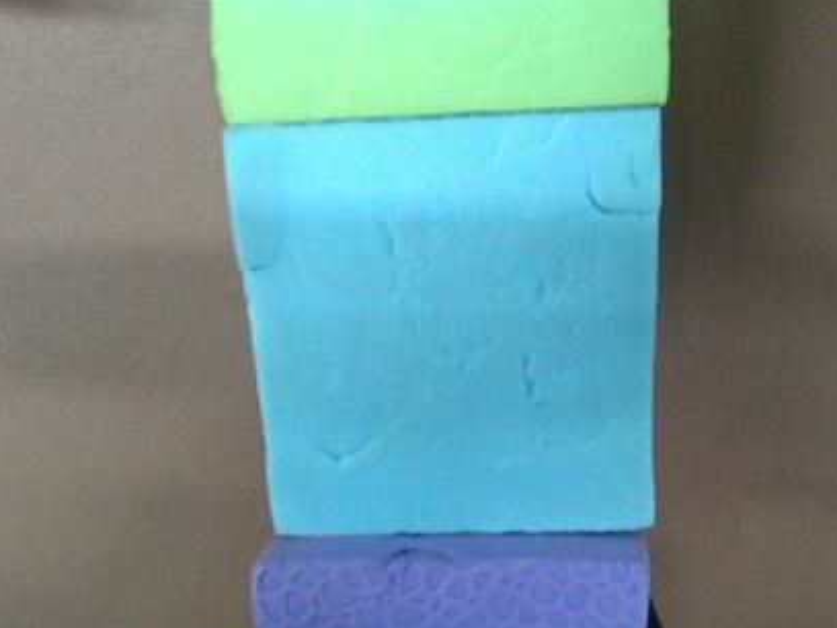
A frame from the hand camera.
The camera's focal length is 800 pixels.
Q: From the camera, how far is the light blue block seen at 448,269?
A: 4.0 in.
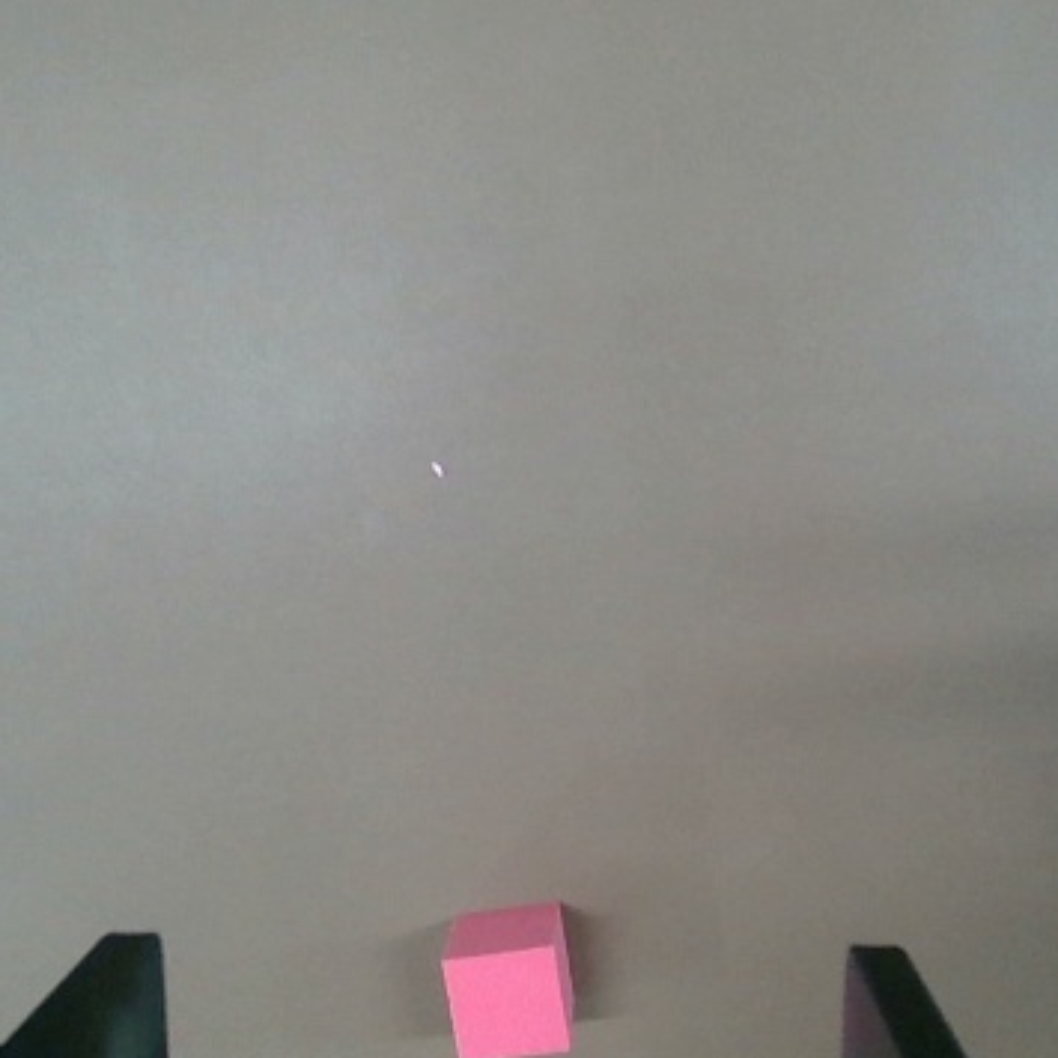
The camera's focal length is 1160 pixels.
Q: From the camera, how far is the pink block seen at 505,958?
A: 23.8 in.
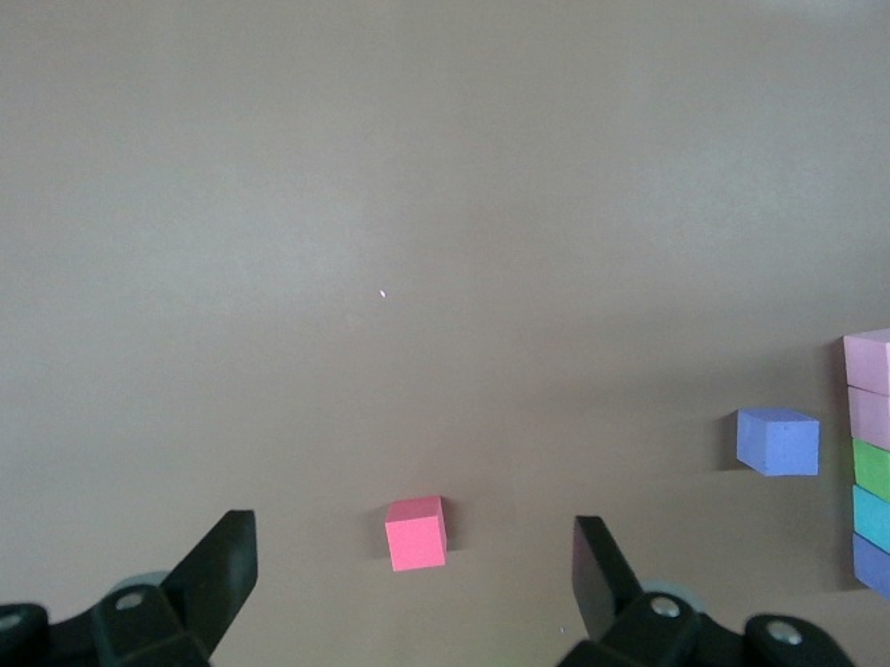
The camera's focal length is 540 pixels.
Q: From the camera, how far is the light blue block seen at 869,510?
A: 24.9 in.
